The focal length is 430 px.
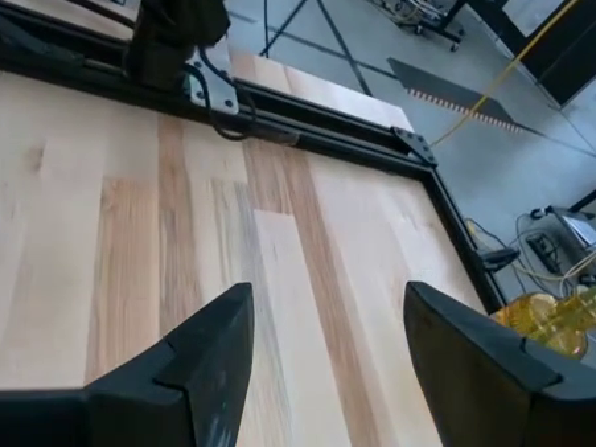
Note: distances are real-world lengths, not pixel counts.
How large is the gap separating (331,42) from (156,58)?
2979 mm

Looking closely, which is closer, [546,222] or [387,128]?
[387,128]

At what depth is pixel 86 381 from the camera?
0.788 feet

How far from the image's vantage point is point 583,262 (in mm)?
2560

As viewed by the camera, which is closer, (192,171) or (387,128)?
(192,171)

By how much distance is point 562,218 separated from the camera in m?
2.745

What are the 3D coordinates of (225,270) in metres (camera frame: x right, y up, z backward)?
(-0.058, -0.037, -0.338)

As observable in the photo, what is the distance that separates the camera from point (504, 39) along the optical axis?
515.8 cm

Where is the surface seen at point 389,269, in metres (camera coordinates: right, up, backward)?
(0.094, -0.047, -0.440)

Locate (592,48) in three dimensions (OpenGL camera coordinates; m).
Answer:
(3.296, 1.961, -4.790)

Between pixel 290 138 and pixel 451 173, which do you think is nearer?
pixel 290 138

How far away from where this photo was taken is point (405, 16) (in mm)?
4259

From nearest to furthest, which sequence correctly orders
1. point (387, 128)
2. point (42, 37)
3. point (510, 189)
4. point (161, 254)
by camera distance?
point (161, 254) → point (42, 37) → point (387, 128) → point (510, 189)

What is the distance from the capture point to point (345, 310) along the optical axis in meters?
0.374

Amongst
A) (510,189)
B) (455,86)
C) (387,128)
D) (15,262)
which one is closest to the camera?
(15,262)

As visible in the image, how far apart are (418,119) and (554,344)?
9.189 ft

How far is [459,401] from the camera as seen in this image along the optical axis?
3.04 inches

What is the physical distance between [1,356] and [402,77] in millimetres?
3467

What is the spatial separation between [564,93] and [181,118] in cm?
586.8

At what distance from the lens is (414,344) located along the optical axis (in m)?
0.097

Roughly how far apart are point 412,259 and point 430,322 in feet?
1.295

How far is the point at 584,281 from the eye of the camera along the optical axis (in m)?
2.547
